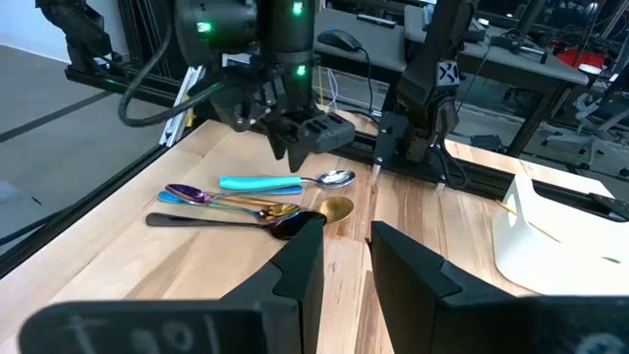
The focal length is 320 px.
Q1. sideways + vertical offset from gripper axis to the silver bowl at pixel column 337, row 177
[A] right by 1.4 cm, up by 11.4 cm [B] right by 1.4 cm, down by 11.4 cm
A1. B

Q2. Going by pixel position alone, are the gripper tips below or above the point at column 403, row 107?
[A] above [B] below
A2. B

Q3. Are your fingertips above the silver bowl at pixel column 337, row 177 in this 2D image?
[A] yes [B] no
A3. B

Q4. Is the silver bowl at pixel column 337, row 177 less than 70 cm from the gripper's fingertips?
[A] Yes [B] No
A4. A

